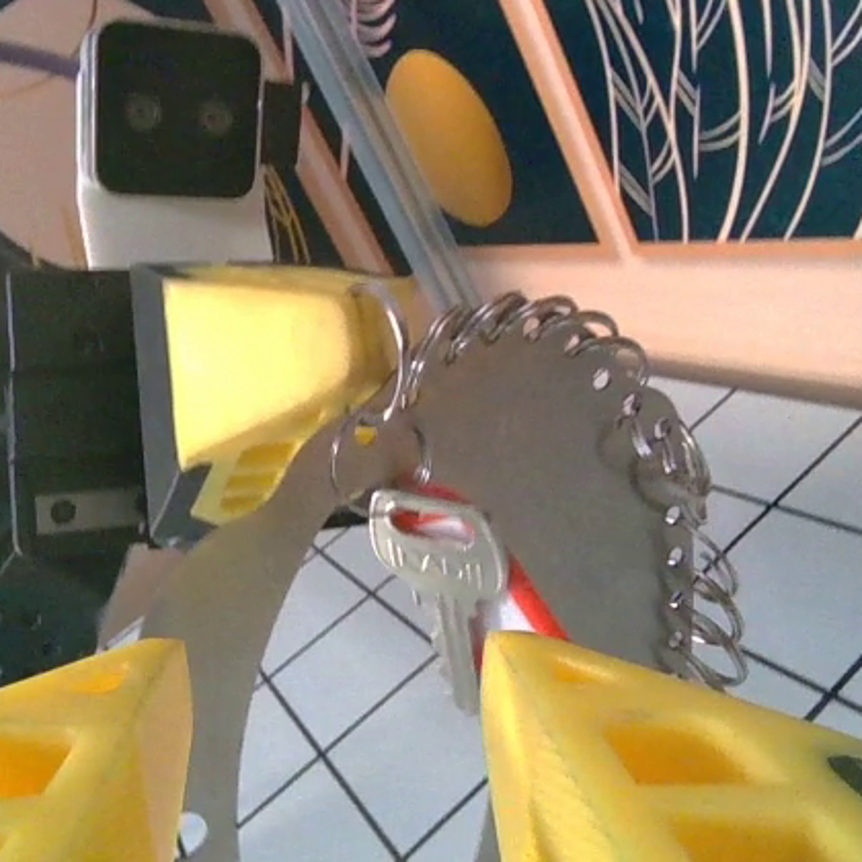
The side-to-side move that centers the gripper on the key at pixel x=436, y=565 is 1.9 cm to the right.
Depth-wise, along the approach, the key at pixel x=436, y=565 lies in front of the fingers by 4.6 cm.
